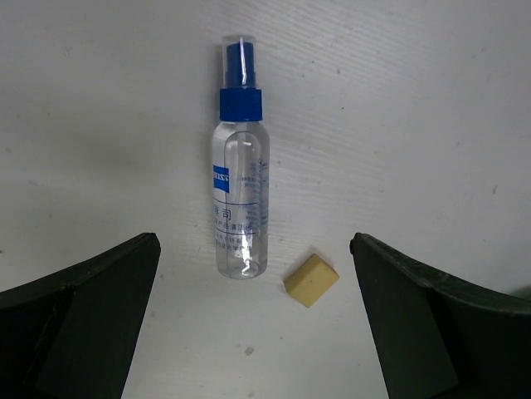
* **fingertips to the bottle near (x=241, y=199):** 3 centimeters.
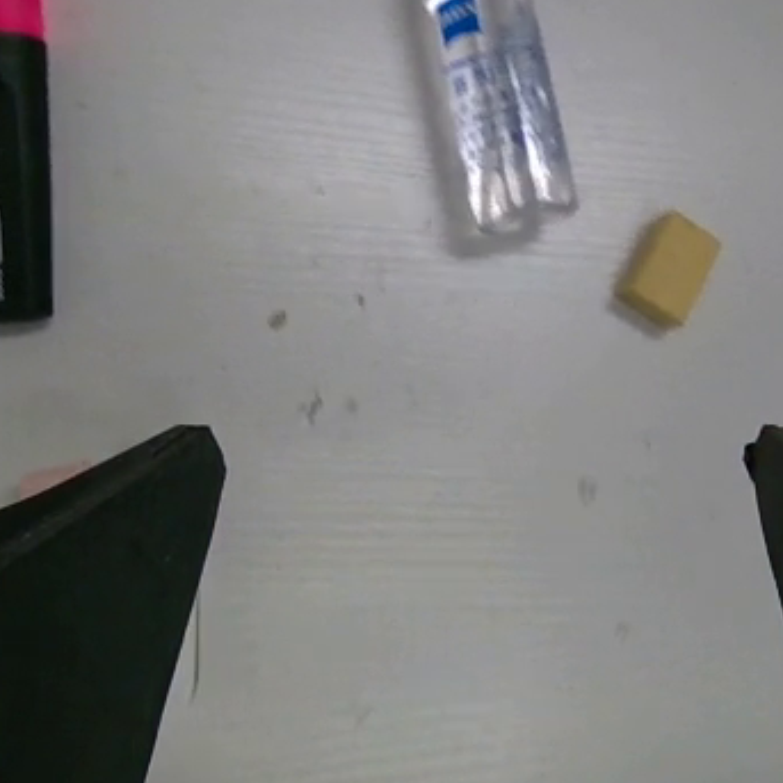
* **fingertips to the tan eraser:** 16 centimeters.
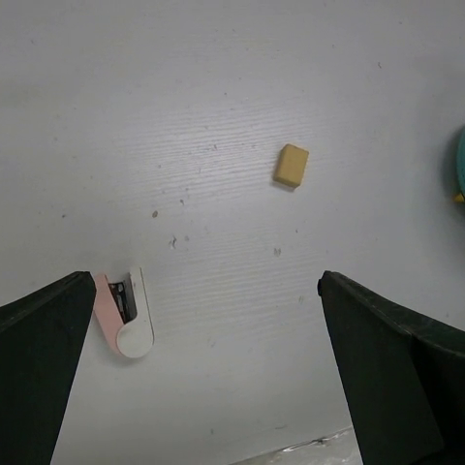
* **fingertips to the pinkish stapler:** 15 centimeters.
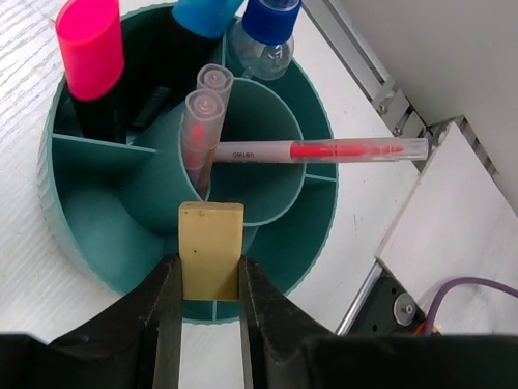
* **fingertips to the pink-capped highlighter:** 9 centimeters.
